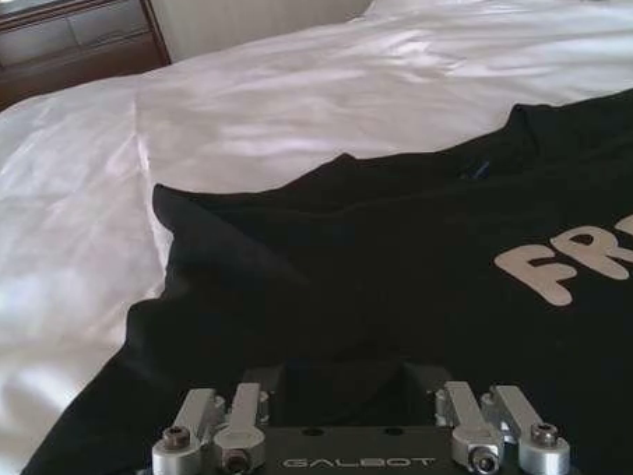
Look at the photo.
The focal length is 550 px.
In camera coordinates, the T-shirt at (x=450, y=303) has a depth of 9.8in.
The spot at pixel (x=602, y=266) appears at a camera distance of 10.2in.
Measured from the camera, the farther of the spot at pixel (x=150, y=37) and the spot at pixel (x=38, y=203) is the spot at pixel (x=150, y=37).
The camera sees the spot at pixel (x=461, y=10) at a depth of 42.7in.
